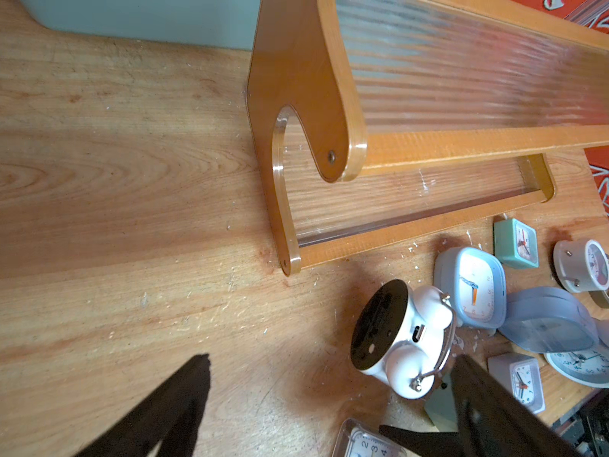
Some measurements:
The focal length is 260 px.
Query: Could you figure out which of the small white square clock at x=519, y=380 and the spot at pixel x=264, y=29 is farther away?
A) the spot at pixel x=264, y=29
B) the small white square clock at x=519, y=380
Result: B
